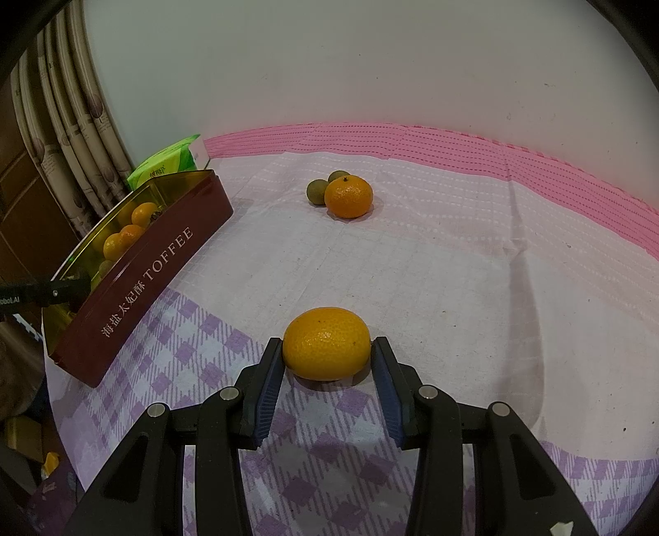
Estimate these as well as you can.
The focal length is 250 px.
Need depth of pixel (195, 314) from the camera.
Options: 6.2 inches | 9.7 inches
6.2 inches
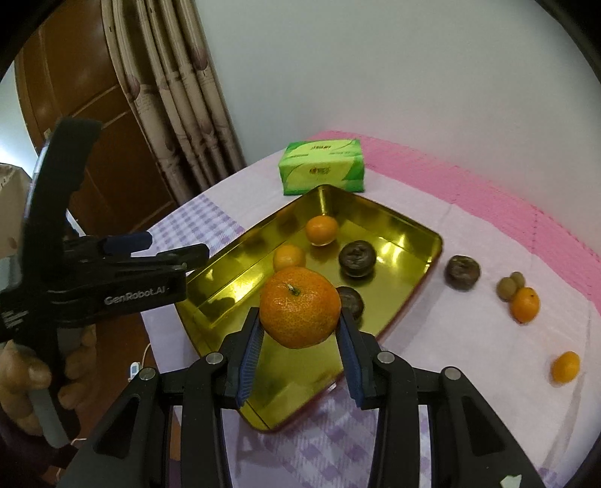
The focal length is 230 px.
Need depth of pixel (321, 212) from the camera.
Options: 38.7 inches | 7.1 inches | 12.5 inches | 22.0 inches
12.5 inches
